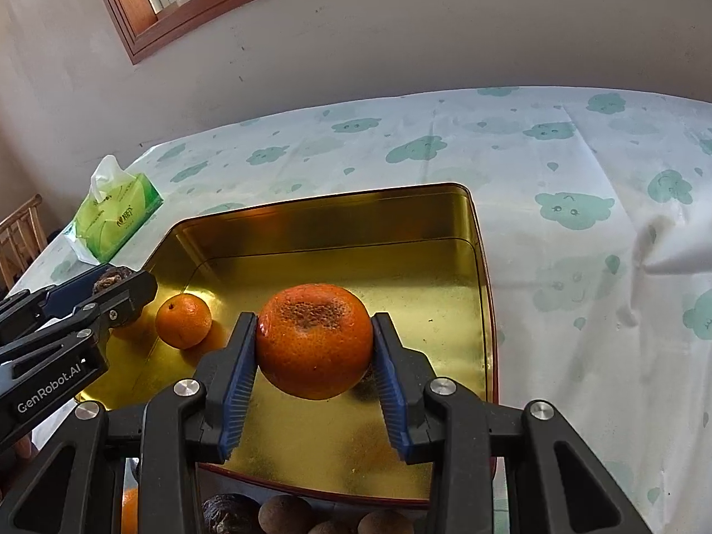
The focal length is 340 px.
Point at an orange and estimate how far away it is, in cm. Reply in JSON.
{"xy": [315, 329], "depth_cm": 10.3}
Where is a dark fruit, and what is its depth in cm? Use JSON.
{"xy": [287, 515], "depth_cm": 11.2}
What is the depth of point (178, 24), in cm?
63.7
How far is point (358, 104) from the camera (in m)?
0.489
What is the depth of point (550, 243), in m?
0.196
